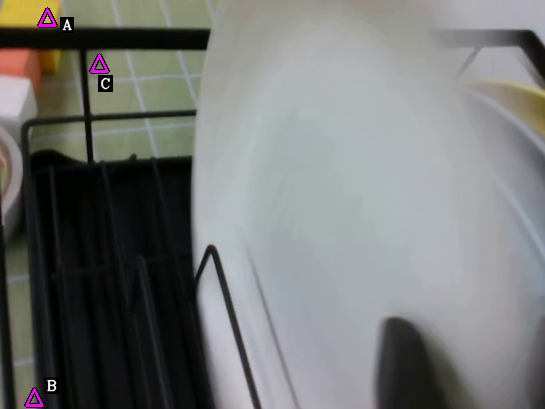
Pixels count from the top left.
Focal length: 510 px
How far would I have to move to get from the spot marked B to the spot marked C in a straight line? 0.235 meters.
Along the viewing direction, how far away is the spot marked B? 0.262 meters.
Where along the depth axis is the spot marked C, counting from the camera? 0.380 meters.
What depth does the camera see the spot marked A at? 0.345 meters.
